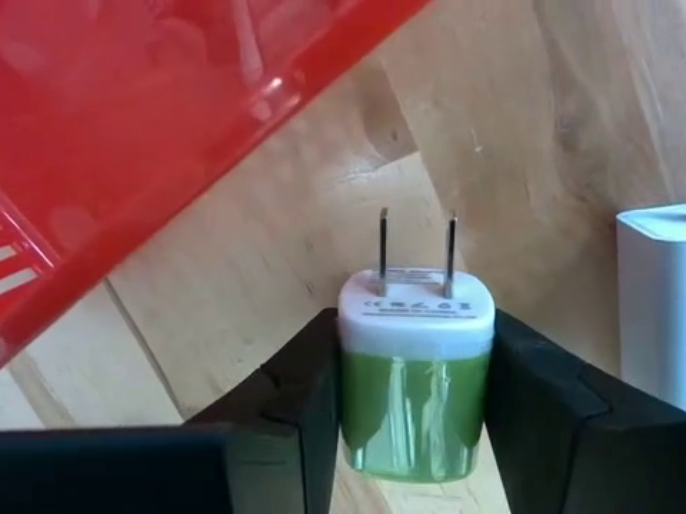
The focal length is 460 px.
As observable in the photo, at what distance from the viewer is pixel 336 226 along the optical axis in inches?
4.25

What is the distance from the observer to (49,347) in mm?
135

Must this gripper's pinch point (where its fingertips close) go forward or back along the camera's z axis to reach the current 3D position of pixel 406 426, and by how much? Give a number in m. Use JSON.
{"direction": "back", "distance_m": 0.020}

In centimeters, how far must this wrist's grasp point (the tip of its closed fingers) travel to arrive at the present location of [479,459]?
3.9

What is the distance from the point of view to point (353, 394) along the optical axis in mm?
90

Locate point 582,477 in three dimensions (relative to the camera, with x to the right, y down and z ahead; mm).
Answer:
(31, 29, 58)

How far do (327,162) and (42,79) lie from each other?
68mm

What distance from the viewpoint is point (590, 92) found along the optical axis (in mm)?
90

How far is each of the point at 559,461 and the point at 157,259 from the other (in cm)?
9.9

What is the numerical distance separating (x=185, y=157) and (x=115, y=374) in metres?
0.07

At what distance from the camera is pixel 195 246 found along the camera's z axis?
11.7 centimetres

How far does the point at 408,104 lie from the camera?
9.8 cm

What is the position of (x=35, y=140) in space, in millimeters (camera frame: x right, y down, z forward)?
(-73, -28, 114)

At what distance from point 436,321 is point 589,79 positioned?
57 mm

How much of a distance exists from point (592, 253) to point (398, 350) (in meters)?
0.05

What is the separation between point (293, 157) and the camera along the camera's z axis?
0.346 ft

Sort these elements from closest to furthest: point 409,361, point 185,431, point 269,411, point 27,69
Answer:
point 185,431 → point 269,411 → point 409,361 → point 27,69

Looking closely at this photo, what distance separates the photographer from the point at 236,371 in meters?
0.12

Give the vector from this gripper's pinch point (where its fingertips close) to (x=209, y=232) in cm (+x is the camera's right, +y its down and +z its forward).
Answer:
(-5.0, -2.4, 0.7)

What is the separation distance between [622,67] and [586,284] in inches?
1.78

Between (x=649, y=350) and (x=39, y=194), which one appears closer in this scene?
(x=649, y=350)

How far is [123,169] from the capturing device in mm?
112

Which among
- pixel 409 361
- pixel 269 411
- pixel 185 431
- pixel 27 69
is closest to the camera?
pixel 185 431

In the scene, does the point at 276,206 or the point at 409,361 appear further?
the point at 276,206

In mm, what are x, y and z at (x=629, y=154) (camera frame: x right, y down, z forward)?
(59, -21, 91)

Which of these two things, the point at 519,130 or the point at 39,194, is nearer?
the point at 519,130

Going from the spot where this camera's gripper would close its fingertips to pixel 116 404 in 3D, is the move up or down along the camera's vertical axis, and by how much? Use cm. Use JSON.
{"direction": "down", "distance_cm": 2.3}
